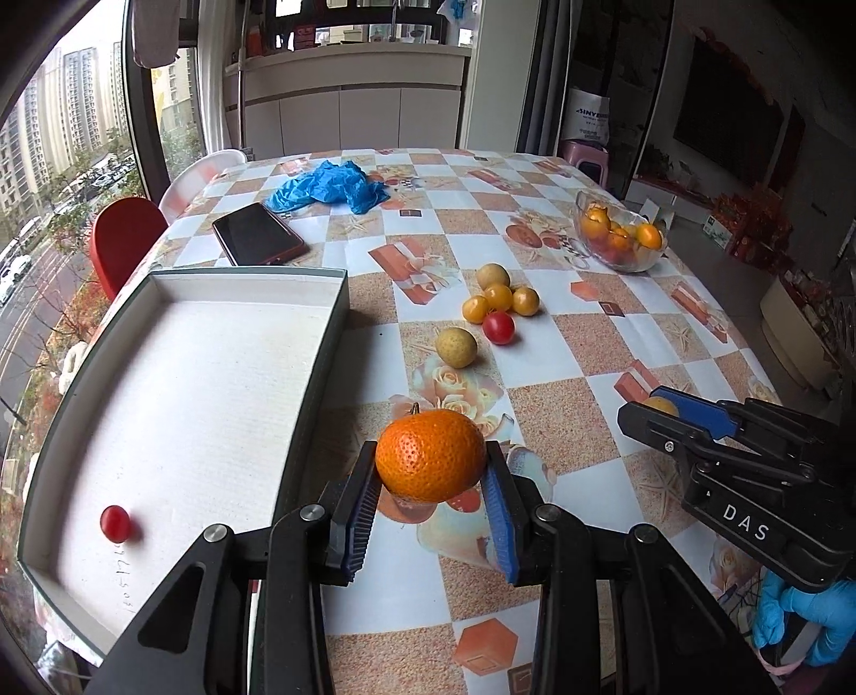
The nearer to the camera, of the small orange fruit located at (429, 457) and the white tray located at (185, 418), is the small orange fruit.
